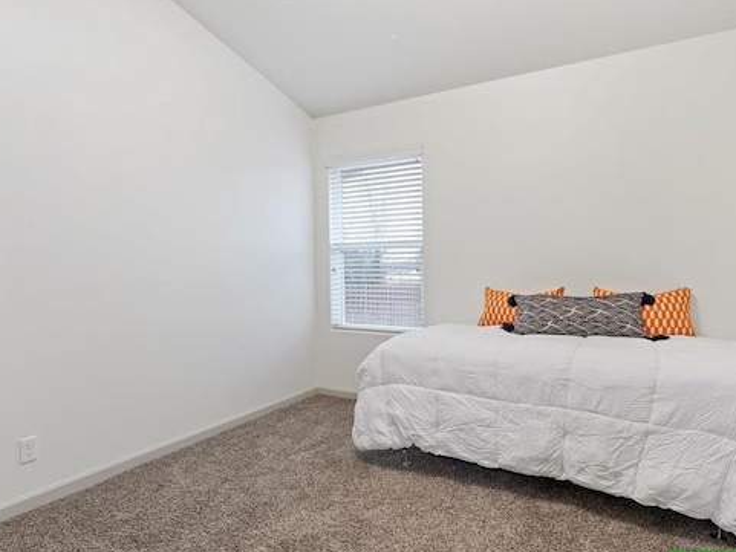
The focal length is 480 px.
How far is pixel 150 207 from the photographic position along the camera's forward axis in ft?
8.90

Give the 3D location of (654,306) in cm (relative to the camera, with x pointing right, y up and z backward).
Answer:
(163, -17, -272)

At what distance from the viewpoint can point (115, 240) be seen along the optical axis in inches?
99.4

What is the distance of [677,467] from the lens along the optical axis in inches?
73.3

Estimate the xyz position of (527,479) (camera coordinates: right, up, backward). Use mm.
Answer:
(795, -1016, -2391)

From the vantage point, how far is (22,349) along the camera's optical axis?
7.00ft

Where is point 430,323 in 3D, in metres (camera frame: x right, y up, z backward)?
(0.47, -0.36, -3.60)

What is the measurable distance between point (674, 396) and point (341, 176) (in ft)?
9.40

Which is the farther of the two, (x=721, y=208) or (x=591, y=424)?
(x=721, y=208)

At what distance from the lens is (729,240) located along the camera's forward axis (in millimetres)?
2655

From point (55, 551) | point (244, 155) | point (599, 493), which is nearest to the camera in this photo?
point (55, 551)

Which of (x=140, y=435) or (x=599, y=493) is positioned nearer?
(x=599, y=493)

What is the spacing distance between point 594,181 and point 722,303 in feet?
3.26

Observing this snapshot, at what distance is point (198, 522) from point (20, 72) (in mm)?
2122

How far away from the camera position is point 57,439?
226 cm

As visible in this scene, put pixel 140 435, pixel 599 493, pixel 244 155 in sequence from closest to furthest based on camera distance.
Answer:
1. pixel 599 493
2. pixel 140 435
3. pixel 244 155

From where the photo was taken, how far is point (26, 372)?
7.05 feet

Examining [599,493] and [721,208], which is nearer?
[599,493]

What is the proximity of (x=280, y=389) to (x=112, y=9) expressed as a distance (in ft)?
8.68

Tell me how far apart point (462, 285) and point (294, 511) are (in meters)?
1.96

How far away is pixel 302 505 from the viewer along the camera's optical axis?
7.01 feet

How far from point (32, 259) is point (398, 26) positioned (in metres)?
2.33

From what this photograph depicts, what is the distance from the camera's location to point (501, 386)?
88.8 inches
